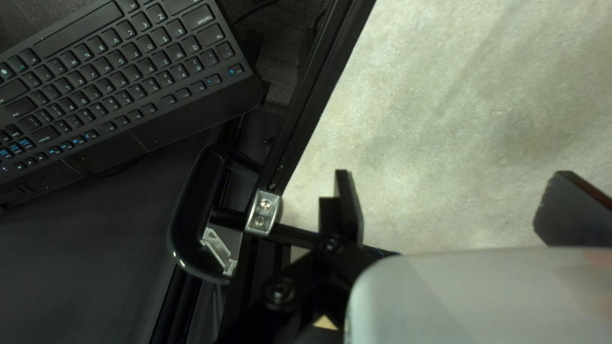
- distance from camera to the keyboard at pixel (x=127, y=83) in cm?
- about 37.5 cm
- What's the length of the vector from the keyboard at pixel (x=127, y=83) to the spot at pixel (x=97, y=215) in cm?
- about 37.9 cm
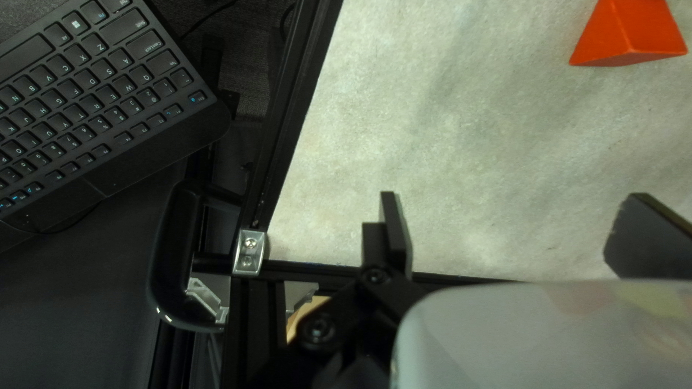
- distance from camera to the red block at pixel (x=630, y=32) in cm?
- about 20.4 cm
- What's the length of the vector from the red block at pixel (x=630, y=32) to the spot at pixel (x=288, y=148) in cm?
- about 20.0 cm
